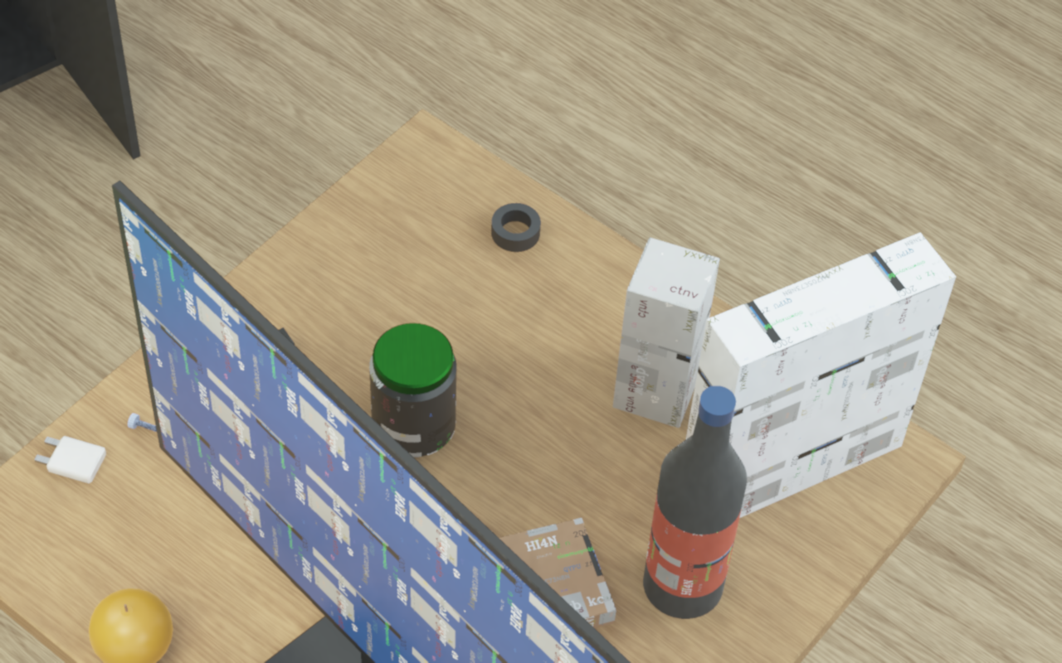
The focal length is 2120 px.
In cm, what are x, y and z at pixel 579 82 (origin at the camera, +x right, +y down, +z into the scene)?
(8.3, -42.4, 360.8)

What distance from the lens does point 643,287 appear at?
1962mm

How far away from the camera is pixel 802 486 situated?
205.5 cm

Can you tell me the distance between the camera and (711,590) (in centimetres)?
194.2

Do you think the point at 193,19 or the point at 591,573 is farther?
the point at 193,19

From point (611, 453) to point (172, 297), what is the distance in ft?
1.848

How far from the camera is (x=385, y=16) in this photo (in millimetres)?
3685

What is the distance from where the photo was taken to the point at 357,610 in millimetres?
1756

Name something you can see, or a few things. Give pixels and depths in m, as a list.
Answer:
- bottle (696, 514): 1.827 m

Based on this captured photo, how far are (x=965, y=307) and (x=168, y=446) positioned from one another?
5.795ft

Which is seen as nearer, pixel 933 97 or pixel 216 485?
pixel 216 485

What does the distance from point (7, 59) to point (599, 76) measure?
0.999 m

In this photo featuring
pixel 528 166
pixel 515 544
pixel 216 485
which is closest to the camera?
pixel 216 485

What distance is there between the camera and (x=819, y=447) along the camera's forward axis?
2009 millimetres

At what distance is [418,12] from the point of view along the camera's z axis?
3.693m

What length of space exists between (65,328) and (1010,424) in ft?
4.753

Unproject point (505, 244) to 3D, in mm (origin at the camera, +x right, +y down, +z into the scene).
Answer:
(-26, -92, 2220)

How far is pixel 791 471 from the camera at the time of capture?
2.018m
